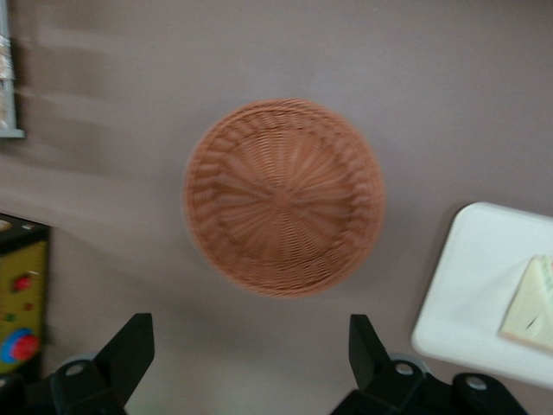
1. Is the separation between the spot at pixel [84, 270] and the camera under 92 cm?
yes
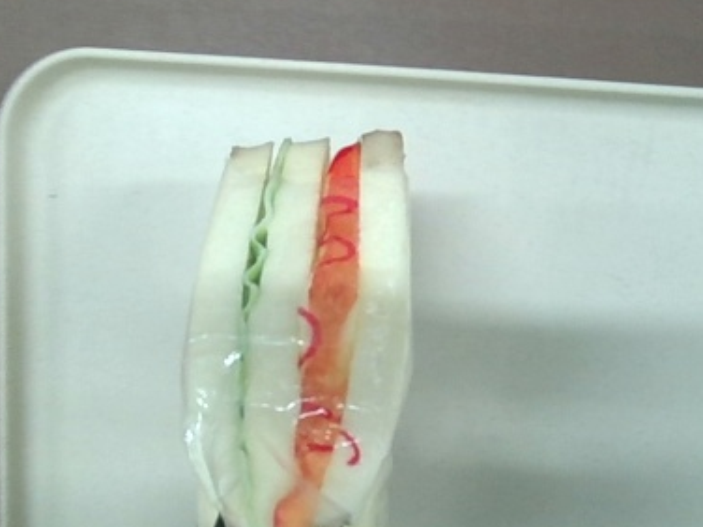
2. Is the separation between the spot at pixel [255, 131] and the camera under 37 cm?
yes
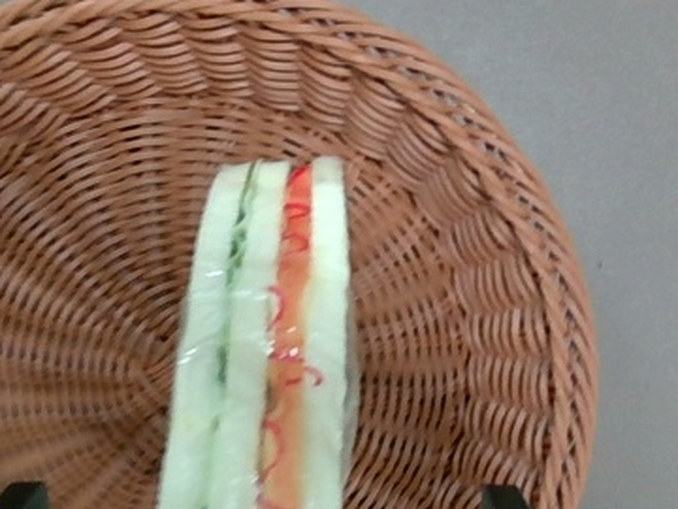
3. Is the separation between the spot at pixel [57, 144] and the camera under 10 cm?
no
